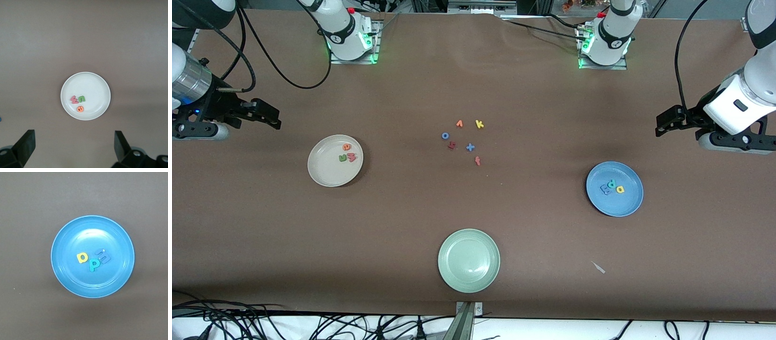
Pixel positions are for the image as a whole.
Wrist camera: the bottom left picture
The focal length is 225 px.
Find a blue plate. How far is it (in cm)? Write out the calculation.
Location: (92, 232)
Edge pixels: (51, 256), (134, 256)
Size in pixels = 134 - 51 = 83 px
True size ≈ 19.9 cm
Depth = focal length * true size / size in pixels = 225 * 19.9 / 83 = 53.9 cm
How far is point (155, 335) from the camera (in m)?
0.591
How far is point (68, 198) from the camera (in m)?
0.534
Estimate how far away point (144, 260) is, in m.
0.562
